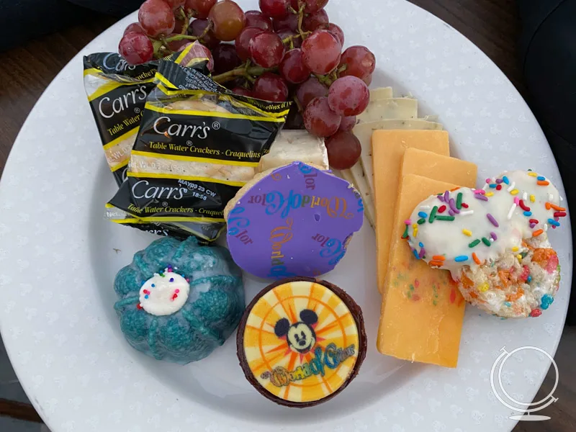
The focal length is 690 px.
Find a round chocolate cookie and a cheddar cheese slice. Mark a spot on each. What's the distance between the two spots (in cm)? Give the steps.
Round chocolate cookie: pixel (301, 342), depth: about 31.1 cm
Cheddar cheese slice: pixel (418, 294), depth: about 33.2 cm
Offset in the image plane: about 6.0 cm
Depth offset = 33.2 - 31.1 = 2.1 cm
Distance = sqrt(offset in the image plane^2 + depth offset^2) = sqrt(6.0^2 + 2.1^2) = 6.4 cm
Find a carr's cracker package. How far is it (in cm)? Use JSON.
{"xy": [194, 149], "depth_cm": 31.9}
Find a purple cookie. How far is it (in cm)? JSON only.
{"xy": [293, 222], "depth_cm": 32.2}
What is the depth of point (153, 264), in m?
0.329
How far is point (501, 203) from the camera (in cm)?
32.2
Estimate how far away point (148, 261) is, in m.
0.331
